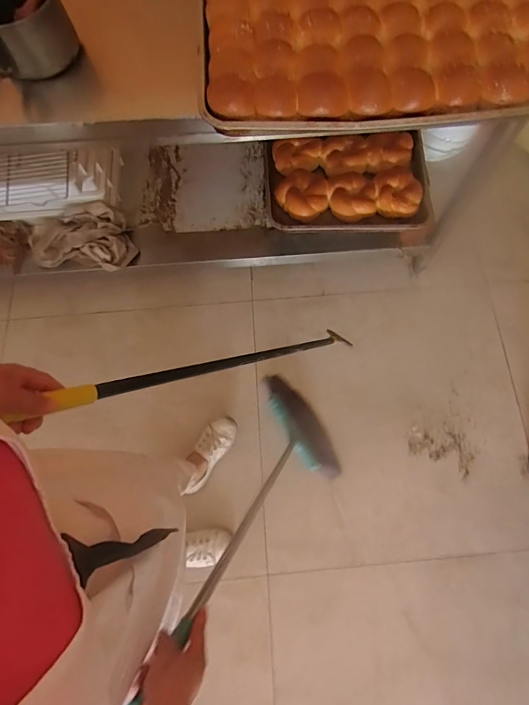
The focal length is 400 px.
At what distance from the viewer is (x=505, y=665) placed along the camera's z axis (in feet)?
3.360

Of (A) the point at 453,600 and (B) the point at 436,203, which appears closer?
(A) the point at 453,600

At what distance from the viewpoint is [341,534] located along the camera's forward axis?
114.5 centimetres

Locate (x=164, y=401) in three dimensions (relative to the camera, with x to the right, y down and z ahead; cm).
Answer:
(-28.7, 13.5, 122.5)

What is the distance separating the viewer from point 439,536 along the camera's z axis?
1.113 meters

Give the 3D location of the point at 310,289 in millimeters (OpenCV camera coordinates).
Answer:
(155, -215, 1318)

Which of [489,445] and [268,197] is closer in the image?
[268,197]

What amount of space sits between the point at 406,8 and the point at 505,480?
3.741 feet

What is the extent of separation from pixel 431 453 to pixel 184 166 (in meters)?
1.206

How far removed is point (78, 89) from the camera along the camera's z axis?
0.673 m

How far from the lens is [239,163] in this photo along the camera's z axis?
127.8 centimetres

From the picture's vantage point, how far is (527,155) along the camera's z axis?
1.187m

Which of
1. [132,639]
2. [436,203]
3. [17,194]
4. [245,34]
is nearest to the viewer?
[132,639]

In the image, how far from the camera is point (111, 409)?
1.201 metres

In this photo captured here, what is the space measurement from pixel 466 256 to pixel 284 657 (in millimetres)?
1266

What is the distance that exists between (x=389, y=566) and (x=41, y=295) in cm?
136.4

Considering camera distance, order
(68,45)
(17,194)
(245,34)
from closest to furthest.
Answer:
(245,34) < (68,45) < (17,194)

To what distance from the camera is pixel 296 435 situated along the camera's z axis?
1.146 meters

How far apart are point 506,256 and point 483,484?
2.434 feet

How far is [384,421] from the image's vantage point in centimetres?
120.4

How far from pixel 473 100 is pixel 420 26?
12.9 cm

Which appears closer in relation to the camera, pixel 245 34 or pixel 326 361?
pixel 245 34

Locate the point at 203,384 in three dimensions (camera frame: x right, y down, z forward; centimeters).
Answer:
(-17.6, 9.0, 123.9)
